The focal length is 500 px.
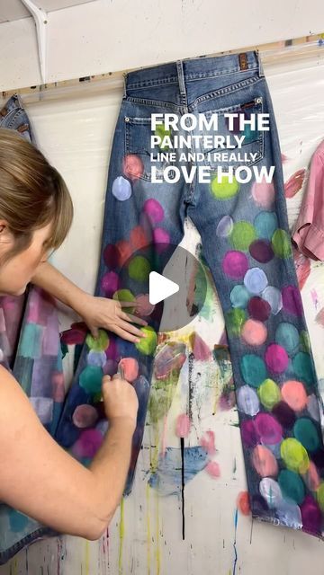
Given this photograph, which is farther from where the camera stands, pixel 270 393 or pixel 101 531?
pixel 270 393

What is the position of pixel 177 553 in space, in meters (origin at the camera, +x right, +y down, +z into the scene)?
(0.04, 0.74, 1.40)

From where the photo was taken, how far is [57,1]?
1.62 meters

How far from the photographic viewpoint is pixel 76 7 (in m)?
1.65

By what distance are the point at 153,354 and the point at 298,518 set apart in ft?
1.83

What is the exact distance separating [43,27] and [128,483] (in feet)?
4.90

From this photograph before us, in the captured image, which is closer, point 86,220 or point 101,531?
point 101,531

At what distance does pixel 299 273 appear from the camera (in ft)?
4.32

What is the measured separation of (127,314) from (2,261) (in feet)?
1.94

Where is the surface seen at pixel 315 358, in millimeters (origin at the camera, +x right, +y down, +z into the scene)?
(396, 182, 1294)

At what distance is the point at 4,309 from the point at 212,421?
688 mm

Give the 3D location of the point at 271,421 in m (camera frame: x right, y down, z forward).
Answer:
(0.28, 0.35, 1.29)

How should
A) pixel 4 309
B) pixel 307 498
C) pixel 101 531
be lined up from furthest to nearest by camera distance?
1. pixel 4 309
2. pixel 307 498
3. pixel 101 531

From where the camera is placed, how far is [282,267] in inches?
51.0

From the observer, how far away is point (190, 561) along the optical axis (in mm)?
1388

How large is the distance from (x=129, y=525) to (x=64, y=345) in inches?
21.9

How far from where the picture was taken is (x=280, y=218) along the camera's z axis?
1.29 metres

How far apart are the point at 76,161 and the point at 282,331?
824mm

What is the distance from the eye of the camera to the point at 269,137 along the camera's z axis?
1.33 metres

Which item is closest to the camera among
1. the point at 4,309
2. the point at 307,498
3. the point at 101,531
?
the point at 101,531

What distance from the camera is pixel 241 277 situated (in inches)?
53.1

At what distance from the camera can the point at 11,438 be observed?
0.67 metres

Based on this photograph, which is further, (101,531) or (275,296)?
(275,296)
